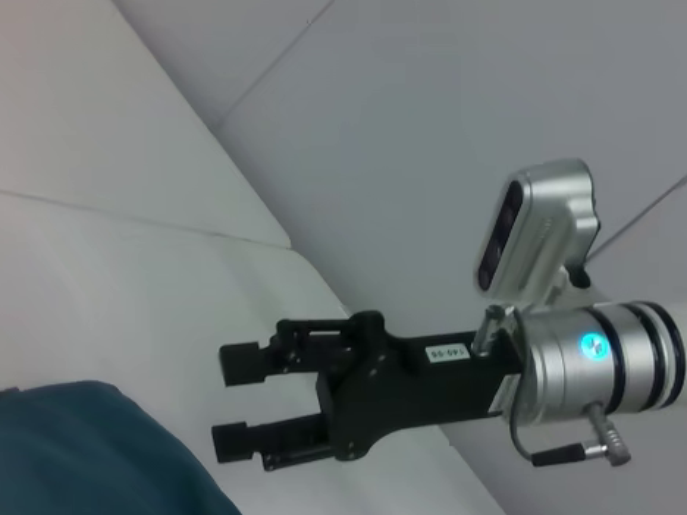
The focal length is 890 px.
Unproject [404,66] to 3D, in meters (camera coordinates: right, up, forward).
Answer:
(0.063, 0.199, 0.948)

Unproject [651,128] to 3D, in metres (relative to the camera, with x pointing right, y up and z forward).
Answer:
(0.283, 0.119, 0.854)

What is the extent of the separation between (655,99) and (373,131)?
27.6 centimetres

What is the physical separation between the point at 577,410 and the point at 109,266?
0.31 meters

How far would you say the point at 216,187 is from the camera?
88.0 cm

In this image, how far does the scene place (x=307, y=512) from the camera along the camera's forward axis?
557 millimetres

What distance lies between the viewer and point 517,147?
900 millimetres

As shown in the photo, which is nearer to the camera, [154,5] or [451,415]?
[451,415]

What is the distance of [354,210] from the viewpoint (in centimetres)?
96.2

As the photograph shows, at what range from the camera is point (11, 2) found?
0.80 meters

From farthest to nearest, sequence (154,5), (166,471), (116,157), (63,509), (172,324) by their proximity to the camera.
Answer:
1. (154,5)
2. (116,157)
3. (172,324)
4. (166,471)
5. (63,509)

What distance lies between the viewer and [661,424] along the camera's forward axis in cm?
83.8

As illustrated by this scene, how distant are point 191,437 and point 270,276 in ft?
1.03

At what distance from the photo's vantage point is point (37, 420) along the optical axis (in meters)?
0.41

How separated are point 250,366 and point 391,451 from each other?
29.0cm

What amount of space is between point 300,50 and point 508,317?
1.933 feet

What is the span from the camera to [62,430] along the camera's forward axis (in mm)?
418

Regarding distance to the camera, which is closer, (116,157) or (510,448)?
(116,157)

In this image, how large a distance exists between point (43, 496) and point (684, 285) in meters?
0.64

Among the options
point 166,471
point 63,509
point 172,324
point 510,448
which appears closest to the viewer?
point 63,509

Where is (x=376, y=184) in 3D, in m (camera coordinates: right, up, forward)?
(0.035, 0.078, 0.954)

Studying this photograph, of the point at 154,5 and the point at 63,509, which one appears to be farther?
the point at 154,5

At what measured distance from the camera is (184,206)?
2.541 ft
